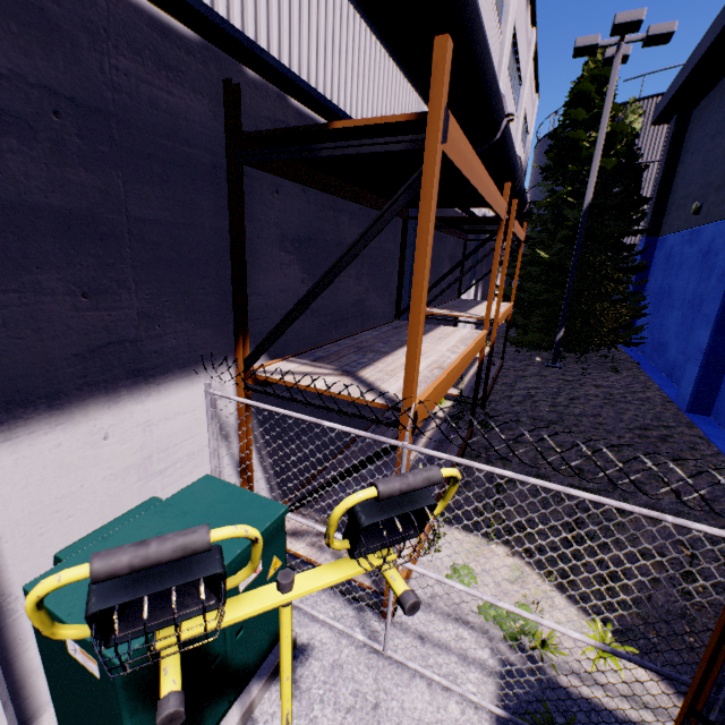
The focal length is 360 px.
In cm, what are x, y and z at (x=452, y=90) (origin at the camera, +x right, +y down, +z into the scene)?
(115, -346, 461)

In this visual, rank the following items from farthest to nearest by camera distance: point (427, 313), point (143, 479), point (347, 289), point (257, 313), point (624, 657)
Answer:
1. point (427, 313)
2. point (347, 289)
3. point (257, 313)
4. point (143, 479)
5. point (624, 657)

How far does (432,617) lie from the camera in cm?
366

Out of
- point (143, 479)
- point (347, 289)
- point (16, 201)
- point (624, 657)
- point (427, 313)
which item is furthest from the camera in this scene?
point (427, 313)

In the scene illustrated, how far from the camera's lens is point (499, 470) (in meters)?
2.38

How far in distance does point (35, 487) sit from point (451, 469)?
105 inches

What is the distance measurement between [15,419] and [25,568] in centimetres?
102

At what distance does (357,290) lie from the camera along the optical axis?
5961mm

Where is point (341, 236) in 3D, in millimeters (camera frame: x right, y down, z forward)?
(-302, -1818, 5219)

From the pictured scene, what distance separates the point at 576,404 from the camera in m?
9.64

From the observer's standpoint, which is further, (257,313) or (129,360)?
(257,313)

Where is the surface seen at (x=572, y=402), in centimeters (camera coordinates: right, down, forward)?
(567, 109, 979)

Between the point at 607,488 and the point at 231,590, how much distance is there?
614cm

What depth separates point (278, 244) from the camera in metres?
4.03

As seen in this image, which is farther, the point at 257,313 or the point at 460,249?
the point at 460,249

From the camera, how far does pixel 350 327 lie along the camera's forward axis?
597 cm

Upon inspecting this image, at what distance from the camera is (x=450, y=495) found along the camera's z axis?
4.60 feet

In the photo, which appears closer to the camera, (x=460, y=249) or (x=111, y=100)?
(x=111, y=100)

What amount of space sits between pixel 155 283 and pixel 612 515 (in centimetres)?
653

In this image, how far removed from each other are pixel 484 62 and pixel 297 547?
21.0ft

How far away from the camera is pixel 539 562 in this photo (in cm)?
443

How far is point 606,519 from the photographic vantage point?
17.3ft

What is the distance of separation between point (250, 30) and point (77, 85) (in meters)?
1.81
